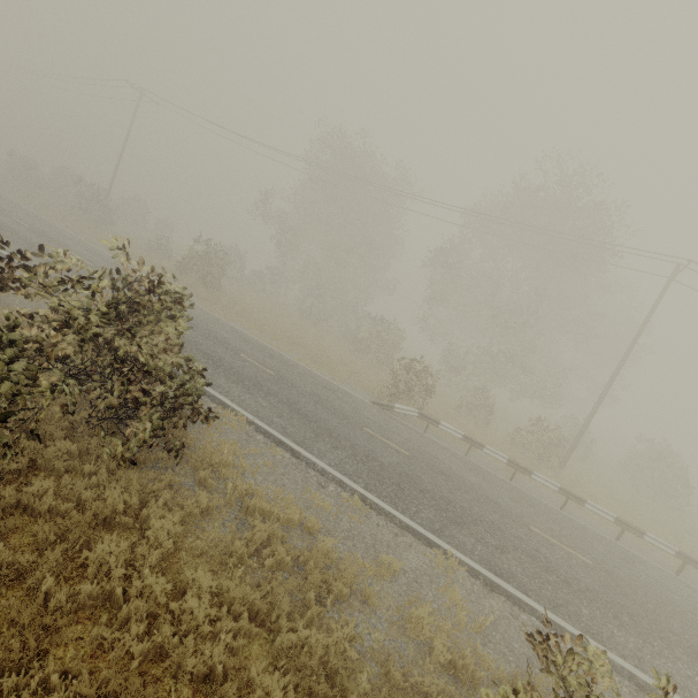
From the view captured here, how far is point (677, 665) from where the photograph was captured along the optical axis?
7734mm

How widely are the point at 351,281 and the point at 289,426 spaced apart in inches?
1039

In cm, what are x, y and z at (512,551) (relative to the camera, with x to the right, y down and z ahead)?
(411, 512, 925)

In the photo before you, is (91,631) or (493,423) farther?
(493,423)

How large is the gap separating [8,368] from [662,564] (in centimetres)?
2019

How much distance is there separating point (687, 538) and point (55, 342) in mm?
25854

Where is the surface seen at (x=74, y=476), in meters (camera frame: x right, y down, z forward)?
(-4.68, 2.18, 6.19)

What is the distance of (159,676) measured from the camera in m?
4.08

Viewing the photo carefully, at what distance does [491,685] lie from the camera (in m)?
5.59

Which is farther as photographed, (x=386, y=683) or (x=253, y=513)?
(x=253, y=513)

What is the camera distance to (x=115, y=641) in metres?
4.14

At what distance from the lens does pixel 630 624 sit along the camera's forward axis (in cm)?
838

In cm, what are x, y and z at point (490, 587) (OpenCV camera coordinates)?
(301, 509, 781)

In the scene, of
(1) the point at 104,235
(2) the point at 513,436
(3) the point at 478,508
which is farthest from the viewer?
(1) the point at 104,235

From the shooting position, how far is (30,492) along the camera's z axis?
5555 mm

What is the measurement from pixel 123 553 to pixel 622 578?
12614 millimetres

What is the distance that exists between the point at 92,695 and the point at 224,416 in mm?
6690

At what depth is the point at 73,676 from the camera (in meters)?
3.66

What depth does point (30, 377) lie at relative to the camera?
17.2ft

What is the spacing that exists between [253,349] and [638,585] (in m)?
15.4

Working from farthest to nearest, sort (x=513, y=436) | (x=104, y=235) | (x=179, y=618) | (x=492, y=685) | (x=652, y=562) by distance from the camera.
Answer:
(x=104, y=235) → (x=513, y=436) → (x=652, y=562) → (x=492, y=685) → (x=179, y=618)

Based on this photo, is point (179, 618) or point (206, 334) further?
point (206, 334)
